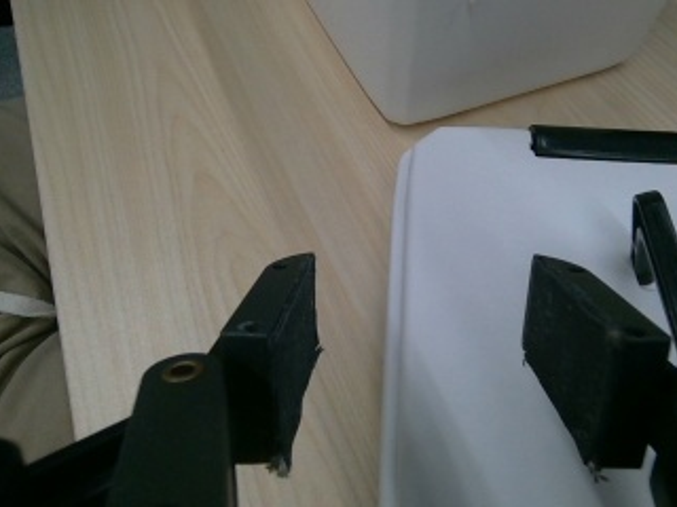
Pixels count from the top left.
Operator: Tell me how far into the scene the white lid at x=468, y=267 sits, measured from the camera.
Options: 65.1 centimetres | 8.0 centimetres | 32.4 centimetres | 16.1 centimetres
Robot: 16.1 centimetres
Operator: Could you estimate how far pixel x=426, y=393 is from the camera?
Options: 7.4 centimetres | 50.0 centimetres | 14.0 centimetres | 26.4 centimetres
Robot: 14.0 centimetres
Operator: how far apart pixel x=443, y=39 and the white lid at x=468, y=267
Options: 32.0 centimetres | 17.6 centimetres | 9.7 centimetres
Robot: 9.7 centimetres
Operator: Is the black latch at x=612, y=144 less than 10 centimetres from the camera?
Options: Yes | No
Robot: No
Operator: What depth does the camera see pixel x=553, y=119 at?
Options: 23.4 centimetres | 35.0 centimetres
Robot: 23.4 centimetres
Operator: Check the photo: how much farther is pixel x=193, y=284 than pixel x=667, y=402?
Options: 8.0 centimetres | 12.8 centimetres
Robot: 12.8 centimetres
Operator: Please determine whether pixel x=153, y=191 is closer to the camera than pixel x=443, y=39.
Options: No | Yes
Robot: No
